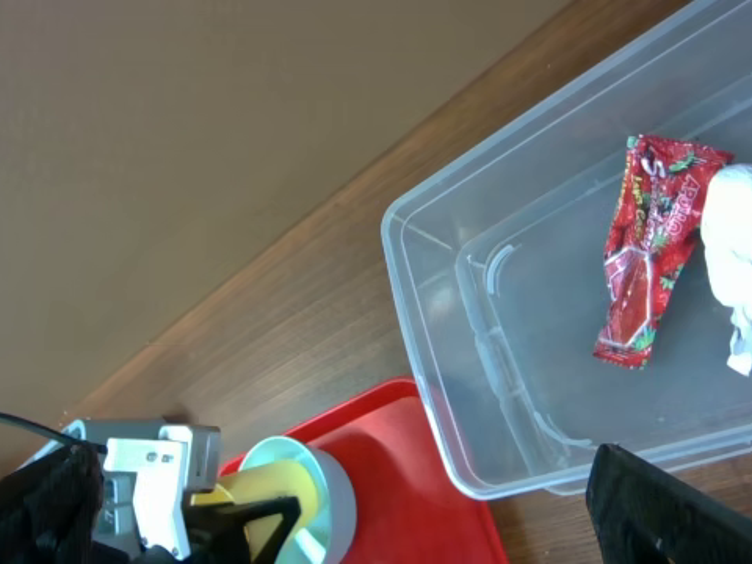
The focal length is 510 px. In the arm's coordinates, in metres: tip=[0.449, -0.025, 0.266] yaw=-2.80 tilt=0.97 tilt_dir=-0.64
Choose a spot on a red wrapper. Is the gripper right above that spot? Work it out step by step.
Red wrapper: at (671, 169)
Spot straight below the gripper: (640, 458)
Error right in the image ≈ 0.048 m
Error up in the image ≈ 0.156 m
Image right, in the arm's axes = (cos(yaw), sin(yaw)) = (cos(-2.80), sin(-2.80)) = (-0.942, -0.335)
Image up, in the arm's axes = (-sin(yaw), cos(yaw)) = (0.335, -0.942)
Move = error right × image right + error up × image up = 0.048 × (-0.942, -0.335) + 0.156 × (0.335, -0.942) = (0.007, -0.163) m
Goal = tip + move = (0.449, -0.025) + (0.007, -0.163) = (0.456, -0.188) m
Length of the move = √(0.007² + (-0.163)²) = 0.163 m
Lined up (within 0.02 m)? 0.163 ≥ 0.02, so no
